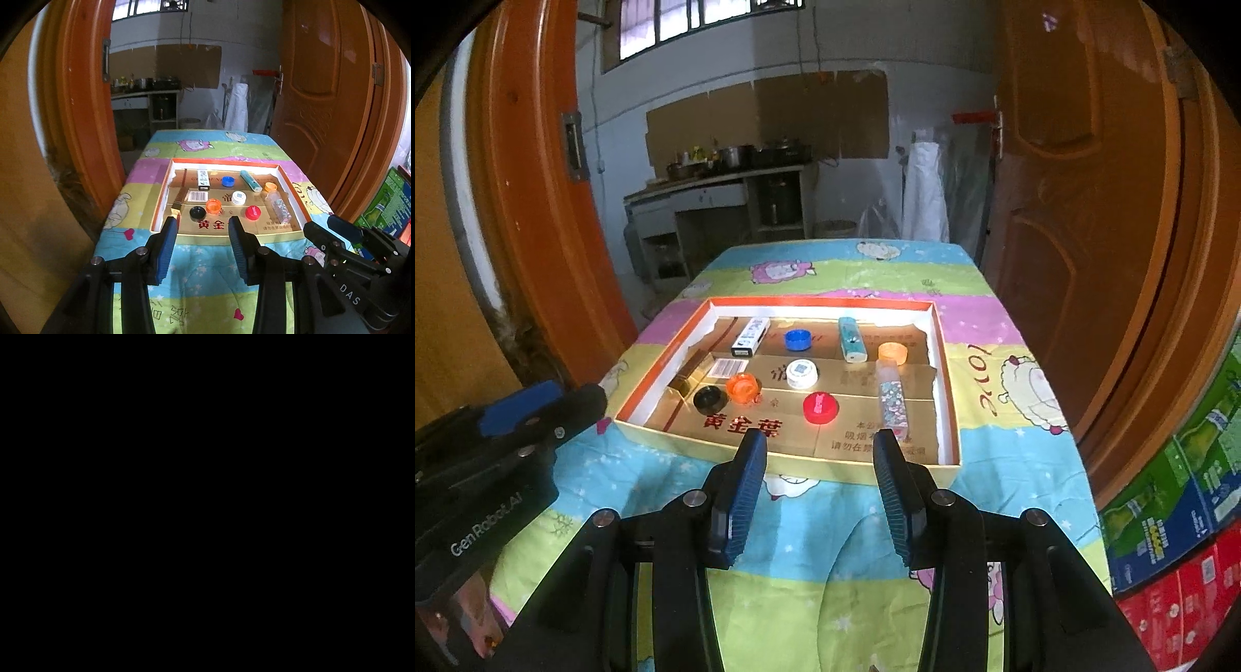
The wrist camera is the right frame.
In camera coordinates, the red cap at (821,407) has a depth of 27.5 cm.
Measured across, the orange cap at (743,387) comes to 3.4 cm.
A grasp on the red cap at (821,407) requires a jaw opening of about 3.3 cm.
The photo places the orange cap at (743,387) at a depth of 30.6 cm.
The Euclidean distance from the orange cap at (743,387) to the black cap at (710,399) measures 3.5 cm.
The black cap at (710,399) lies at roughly 29.5 cm from the camera.
